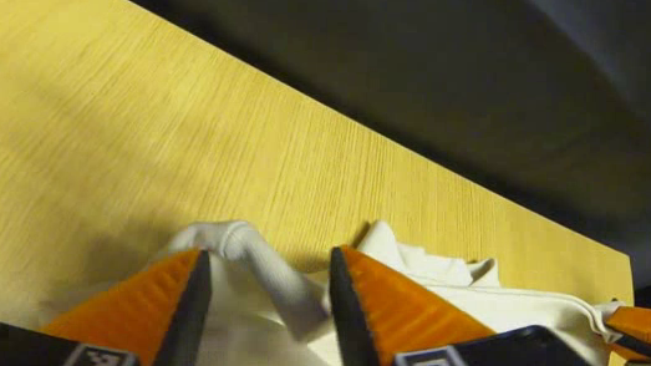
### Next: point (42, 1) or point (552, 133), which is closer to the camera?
point (42, 1)

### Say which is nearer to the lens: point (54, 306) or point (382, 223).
point (54, 306)

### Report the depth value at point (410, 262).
27.4 cm

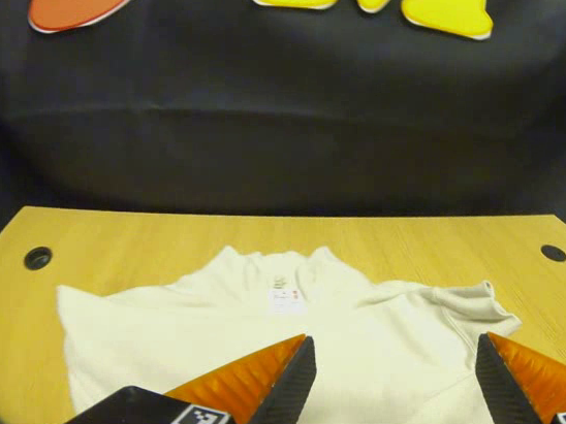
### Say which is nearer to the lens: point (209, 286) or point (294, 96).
point (209, 286)

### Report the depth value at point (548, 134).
43.9 cm

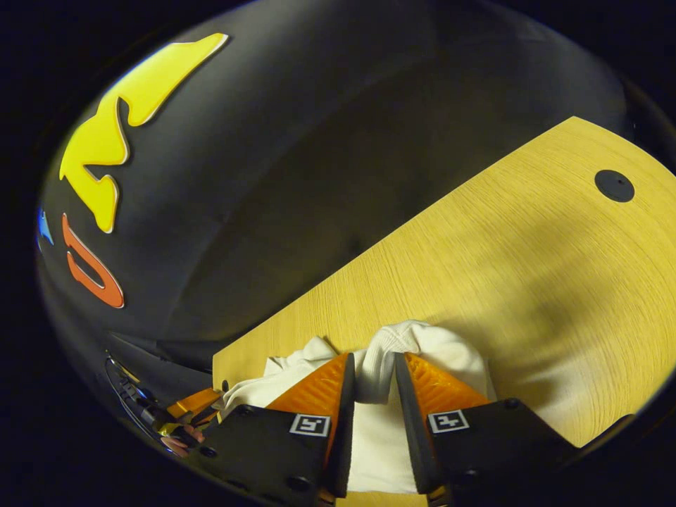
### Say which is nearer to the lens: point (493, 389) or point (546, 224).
point (493, 389)

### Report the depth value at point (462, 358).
12.0 cm

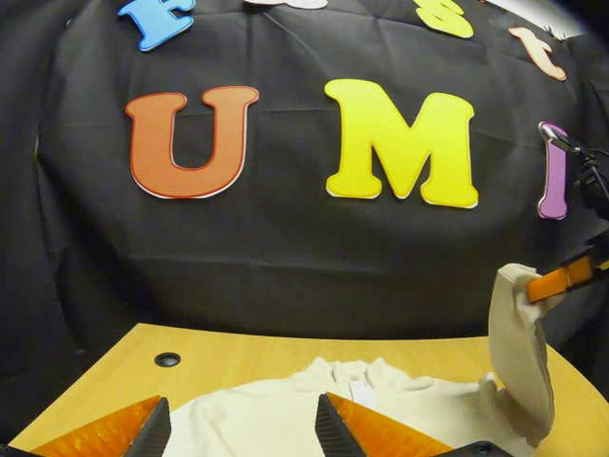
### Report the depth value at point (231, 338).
60.5 cm

